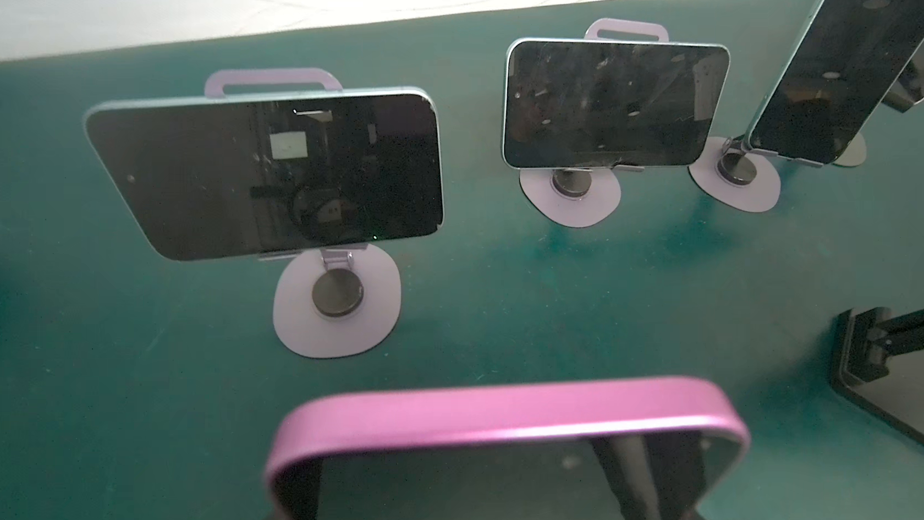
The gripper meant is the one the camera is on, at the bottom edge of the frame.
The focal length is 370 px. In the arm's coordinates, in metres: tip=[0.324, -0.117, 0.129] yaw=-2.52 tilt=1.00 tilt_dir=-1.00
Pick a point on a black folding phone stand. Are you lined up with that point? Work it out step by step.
Black folding phone stand: at (906, 383)
Where the gripper would land if it went straight down: (460, 513)
Offset right in the picture ≈ 0.301 m
Offset up in the picture ≈ 0.068 m
Picture right, in the arm's axes = (cos(yaw), sin(yaw)) = (cos(-2.52), sin(-2.52)) = (-0.813, -0.582)
Picture up, in the arm's axes = (-sin(yaw), cos(yaw)) = (0.582, -0.813)
Move = offset right * picture right + offset up * picture up = 0.301 * (-0.813, -0.582) + 0.068 * (0.582, -0.813) = (-0.205, -0.230) m
New position = tip + move = (0.324, -0.117) + (-0.205, -0.230) = (0.119, -0.347) m
Length of the move = sqrt((-0.205)^2 + (-0.230)^2) = 0.308 m
Lined up (within 0.02 m)? 0.308 >= 0.02, so no
